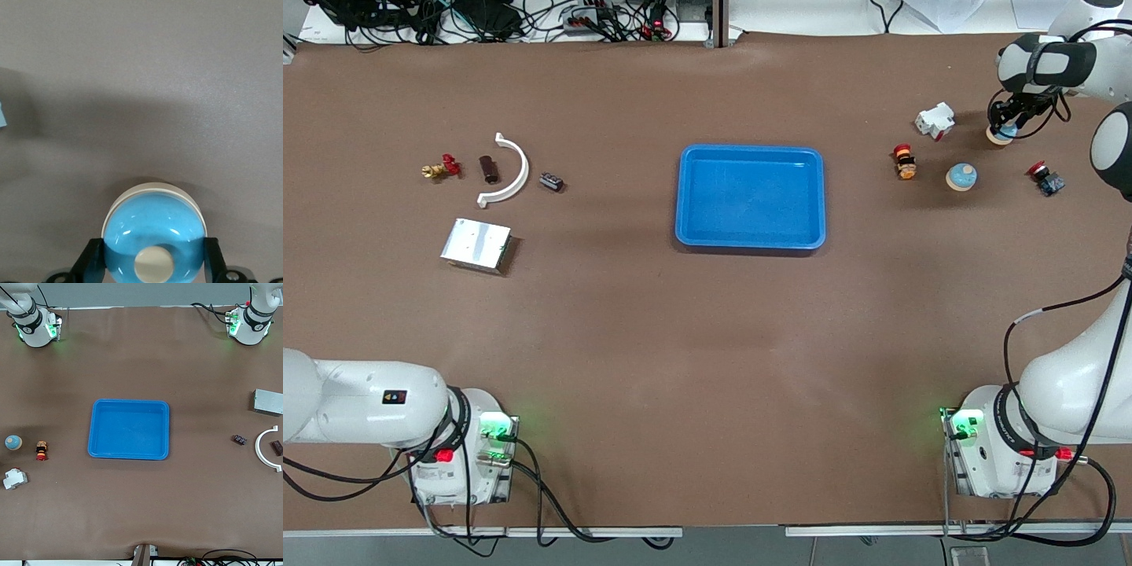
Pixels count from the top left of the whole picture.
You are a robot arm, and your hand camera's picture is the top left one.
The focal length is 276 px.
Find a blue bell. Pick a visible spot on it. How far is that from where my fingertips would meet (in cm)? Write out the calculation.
Where the fingertips would meet: pixel (153, 250), depth: about 16.4 cm
Blue bell: pixel (155, 247), depth: about 13.4 cm
Forward = object depth - fingertip depth = 13.4 - 16.4 = -3.0 cm
Right of the fingertips: about 0.3 cm
Down from the fingertips: about -1.2 cm
Distance = sqrt(forward^2 + right^2 + down^2) = sqrt((-3.0)^2 + 0.3^2 + (-1.2)^2) = 3.2 cm
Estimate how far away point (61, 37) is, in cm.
17.3
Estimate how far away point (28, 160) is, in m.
0.18
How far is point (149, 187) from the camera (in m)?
0.16
